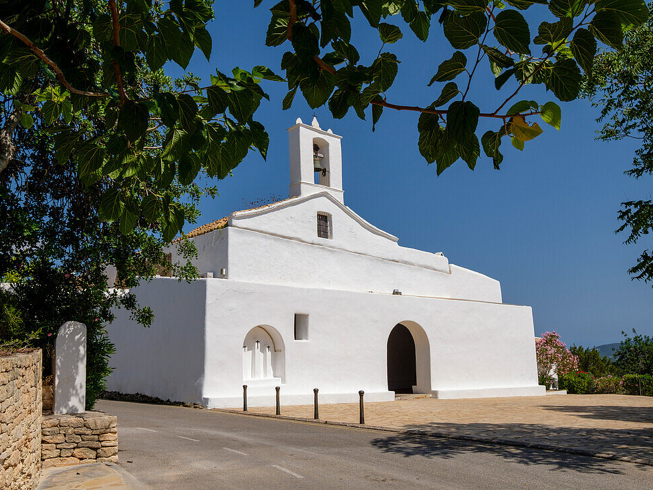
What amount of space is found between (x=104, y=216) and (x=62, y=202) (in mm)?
8470

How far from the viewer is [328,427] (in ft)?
41.7

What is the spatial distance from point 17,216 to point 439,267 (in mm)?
17599

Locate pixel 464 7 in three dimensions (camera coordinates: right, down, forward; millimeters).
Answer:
(510, -880, 2069)

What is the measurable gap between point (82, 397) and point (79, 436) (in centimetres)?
54

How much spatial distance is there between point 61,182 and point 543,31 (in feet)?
35.9

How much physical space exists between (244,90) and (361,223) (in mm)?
19399

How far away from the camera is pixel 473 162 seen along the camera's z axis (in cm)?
251

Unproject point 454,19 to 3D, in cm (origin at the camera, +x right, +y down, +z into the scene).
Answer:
(49, -87, 216)

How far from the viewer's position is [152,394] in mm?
18732

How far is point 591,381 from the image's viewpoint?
25.3 meters

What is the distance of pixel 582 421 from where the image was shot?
544 inches

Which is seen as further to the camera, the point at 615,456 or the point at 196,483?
the point at 615,456

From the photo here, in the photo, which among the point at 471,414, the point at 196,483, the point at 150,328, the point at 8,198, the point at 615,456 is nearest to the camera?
the point at 196,483

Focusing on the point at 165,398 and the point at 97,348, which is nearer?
the point at 97,348

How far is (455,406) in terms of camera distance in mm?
18426

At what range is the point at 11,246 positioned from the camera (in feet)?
34.8

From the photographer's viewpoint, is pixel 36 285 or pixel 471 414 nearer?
pixel 36 285

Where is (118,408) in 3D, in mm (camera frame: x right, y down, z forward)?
(-5928, 4672, 16053)

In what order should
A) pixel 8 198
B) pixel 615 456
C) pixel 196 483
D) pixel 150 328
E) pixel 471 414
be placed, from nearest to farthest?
1. pixel 196 483
2. pixel 615 456
3. pixel 8 198
4. pixel 471 414
5. pixel 150 328

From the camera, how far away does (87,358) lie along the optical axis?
9322 millimetres

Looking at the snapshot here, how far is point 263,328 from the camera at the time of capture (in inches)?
732

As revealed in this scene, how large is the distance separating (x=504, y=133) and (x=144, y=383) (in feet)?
61.5
